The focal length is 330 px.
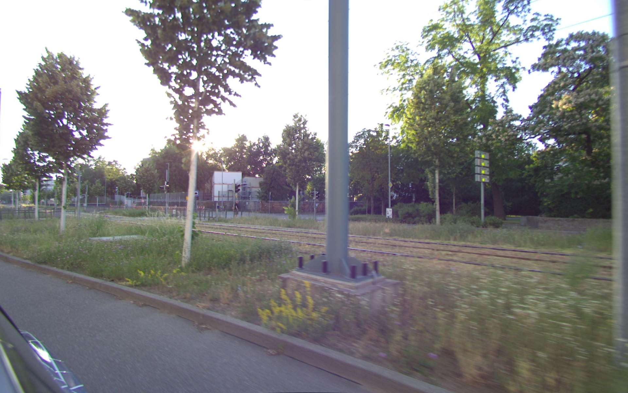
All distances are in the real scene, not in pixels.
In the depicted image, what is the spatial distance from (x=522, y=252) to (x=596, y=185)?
18.1m

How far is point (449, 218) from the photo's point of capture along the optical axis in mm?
13961

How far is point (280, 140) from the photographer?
73.6 ft

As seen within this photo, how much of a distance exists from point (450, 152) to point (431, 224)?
13360mm

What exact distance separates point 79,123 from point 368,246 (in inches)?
465

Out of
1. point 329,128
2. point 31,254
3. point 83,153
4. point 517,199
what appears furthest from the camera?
point 517,199

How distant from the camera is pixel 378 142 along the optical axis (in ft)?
110

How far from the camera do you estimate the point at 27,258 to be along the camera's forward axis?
25.3 feet

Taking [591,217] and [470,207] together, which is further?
[470,207]

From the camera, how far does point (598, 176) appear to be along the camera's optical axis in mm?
22207

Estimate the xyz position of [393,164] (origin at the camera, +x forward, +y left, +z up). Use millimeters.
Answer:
(34198, -8858, 3148)

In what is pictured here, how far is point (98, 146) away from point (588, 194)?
2707 cm

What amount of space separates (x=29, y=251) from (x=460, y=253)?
10945 millimetres

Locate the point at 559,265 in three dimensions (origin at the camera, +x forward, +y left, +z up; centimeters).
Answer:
(675, -518, -140)

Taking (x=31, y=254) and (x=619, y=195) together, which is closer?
(x=31, y=254)

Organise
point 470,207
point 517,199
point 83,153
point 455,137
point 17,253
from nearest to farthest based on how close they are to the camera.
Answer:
point 17,253 → point 83,153 → point 455,137 → point 470,207 → point 517,199

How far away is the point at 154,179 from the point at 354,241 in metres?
37.2

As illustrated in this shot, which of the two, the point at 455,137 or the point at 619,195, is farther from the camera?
the point at 619,195

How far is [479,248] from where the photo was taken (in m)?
9.69

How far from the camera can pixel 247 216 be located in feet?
82.2

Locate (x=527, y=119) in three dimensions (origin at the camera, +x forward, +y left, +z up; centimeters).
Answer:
(2248, -1501, 511)

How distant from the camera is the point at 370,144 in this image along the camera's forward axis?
34278 mm

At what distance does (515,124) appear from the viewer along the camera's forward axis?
2291 centimetres
